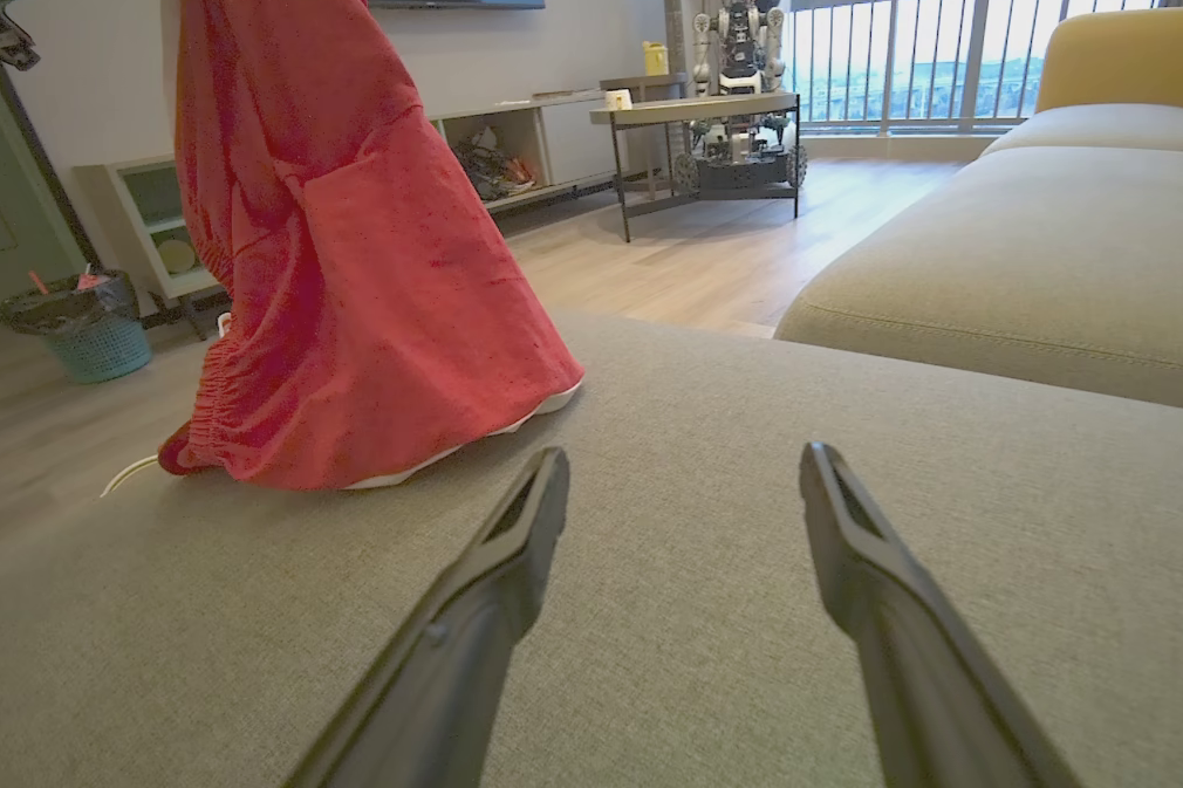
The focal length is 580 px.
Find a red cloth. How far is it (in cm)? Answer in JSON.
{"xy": [389, 353], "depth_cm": 27.9}
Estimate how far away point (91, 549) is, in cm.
30.5
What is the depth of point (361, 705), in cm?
6.0
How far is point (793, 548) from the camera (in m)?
0.237
